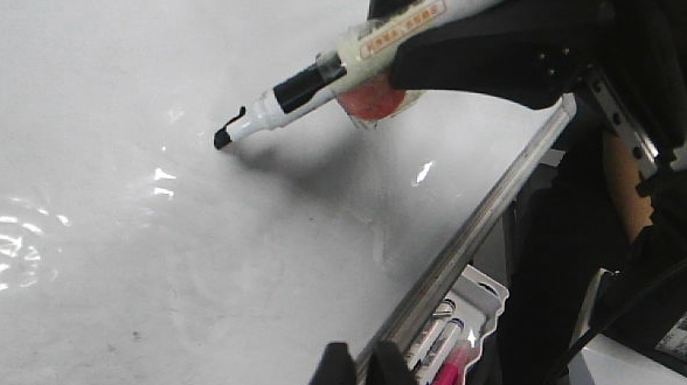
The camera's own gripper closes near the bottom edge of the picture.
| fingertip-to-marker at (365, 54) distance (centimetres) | 12.9 |
